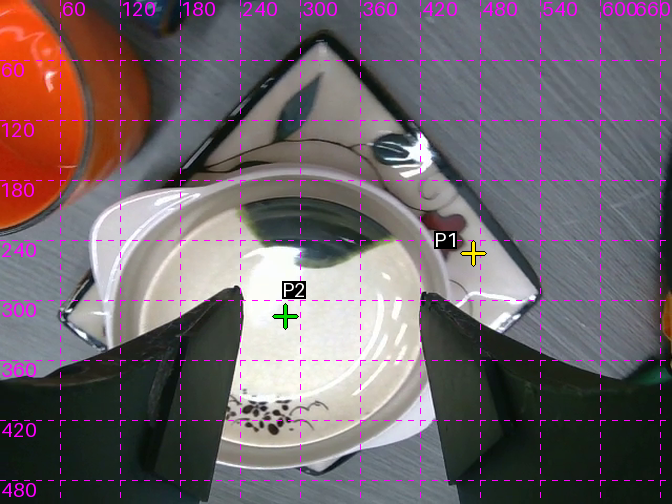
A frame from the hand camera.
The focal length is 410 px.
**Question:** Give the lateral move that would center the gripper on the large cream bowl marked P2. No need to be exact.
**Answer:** Left 0.03 m.

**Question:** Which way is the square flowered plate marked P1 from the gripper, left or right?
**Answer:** Right.

